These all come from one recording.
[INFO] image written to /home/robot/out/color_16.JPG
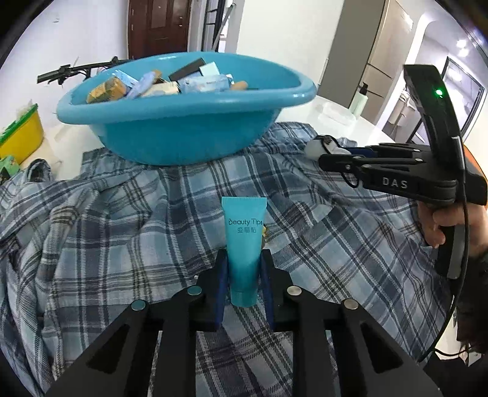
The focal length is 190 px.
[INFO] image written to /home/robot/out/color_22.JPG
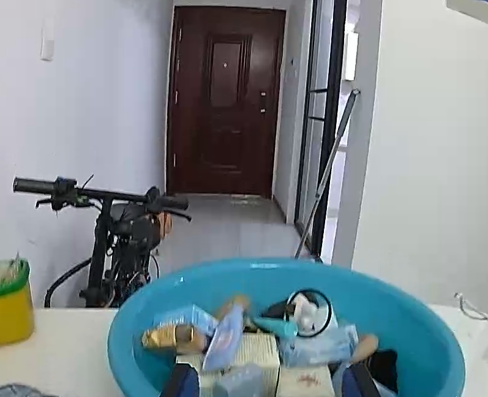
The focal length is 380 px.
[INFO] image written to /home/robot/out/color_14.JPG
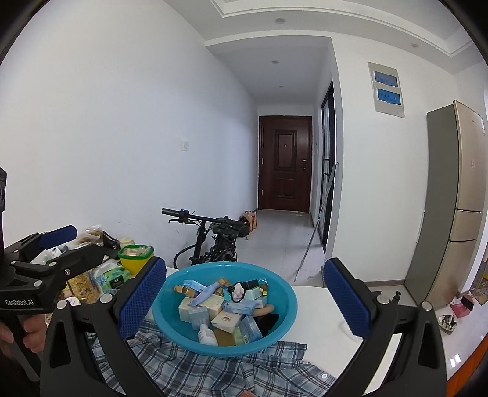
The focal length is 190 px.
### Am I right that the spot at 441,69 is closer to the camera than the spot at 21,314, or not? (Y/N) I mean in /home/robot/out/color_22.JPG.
N.

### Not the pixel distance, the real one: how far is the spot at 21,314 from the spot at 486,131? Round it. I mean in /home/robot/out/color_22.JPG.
Roughly 1.92 m in a straight line.

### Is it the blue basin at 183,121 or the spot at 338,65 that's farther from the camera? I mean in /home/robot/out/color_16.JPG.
The spot at 338,65 is more distant.

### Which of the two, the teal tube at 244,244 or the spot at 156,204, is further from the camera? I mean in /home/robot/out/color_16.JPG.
The spot at 156,204.

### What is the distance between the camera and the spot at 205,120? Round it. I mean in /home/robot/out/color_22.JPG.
Its depth is about 4.17 m.

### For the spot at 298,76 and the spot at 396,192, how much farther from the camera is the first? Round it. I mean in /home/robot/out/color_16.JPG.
Close to 0.11 m.

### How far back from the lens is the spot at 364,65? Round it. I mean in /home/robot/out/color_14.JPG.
1.05 m, roughly.

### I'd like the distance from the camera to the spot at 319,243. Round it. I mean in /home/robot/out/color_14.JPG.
2.59 m from the camera.

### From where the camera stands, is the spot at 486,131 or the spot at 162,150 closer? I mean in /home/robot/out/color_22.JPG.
The spot at 486,131 is nearer the lens.

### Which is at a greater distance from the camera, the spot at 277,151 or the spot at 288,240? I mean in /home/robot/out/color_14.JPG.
the spot at 277,151

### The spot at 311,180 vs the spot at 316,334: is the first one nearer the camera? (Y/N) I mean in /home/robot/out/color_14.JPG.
N.

